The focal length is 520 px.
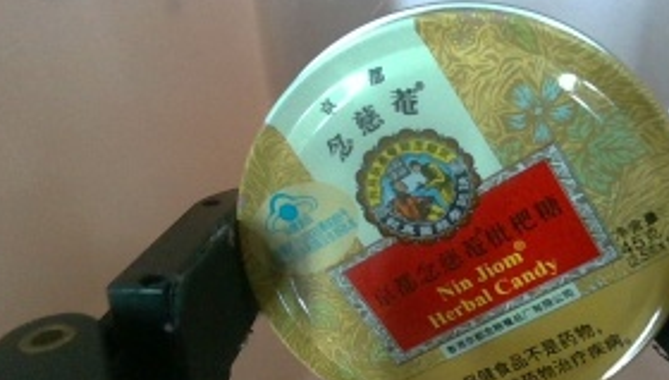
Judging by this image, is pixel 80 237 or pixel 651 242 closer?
pixel 651 242

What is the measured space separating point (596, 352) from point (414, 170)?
0.135ft

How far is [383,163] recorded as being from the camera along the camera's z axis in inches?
3.00

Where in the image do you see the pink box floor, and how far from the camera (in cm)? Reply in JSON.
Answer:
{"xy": [44, 125], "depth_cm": 17.3}

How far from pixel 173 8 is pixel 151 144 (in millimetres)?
43

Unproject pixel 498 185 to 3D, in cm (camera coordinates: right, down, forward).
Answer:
(2.4, -0.1, 7.4)

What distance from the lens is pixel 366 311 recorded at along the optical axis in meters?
0.084

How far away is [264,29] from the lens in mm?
142

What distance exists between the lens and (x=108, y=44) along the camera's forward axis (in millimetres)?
155

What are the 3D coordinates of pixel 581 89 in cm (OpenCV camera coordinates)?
(3.4, -1.4, 6.8)

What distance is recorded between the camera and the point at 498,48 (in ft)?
0.226

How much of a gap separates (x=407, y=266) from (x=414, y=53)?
3.2cm

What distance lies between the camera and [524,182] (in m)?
0.073

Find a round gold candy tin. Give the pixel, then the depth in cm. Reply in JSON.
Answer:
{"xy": [469, 216], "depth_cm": 7.6}

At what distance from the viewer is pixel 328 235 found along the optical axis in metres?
0.081

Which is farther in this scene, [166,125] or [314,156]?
[166,125]

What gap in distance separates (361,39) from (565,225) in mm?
40

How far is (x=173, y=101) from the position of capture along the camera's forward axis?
15.9 centimetres
